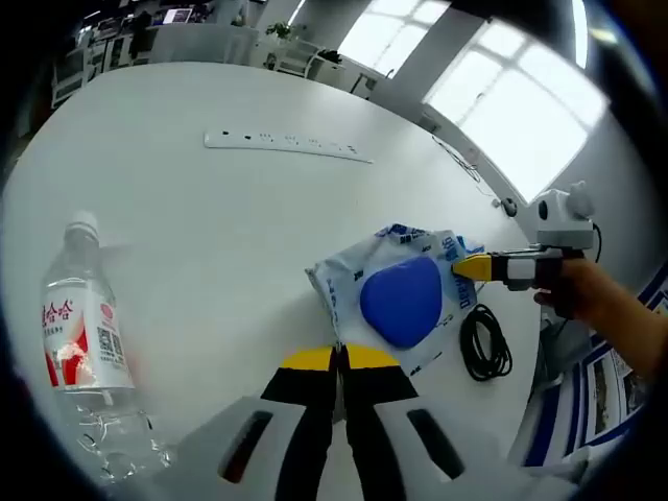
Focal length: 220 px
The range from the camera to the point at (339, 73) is 2440 millimetres.
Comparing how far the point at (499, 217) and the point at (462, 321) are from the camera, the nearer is the point at (462, 321).
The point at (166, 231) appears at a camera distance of 135 millimetres.
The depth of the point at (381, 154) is 442 millimetres.
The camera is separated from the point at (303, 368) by 85 millimetres.
